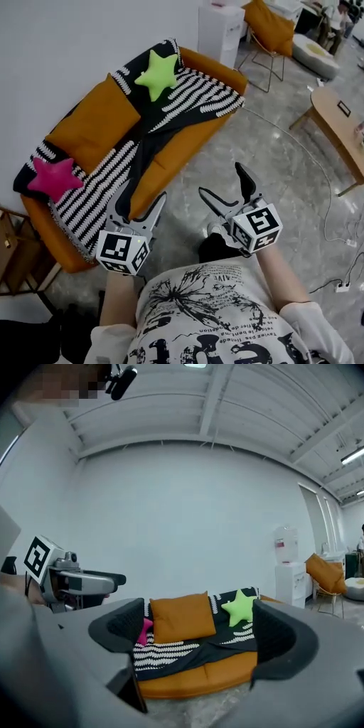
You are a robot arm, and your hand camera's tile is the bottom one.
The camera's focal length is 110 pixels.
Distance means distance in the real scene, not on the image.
(1) Find the distance between the spot at pixel <132, 533> and the spot at pixel <235, 499>.
Solution: 4.5 ft.
(2) Let me know the depth of the spot at pixel <257, 490>.
Solution: 4.4 ft.
(3) From the camera, how far is the spot at pixel <235, 499>?
Solution: 4.2 ft.
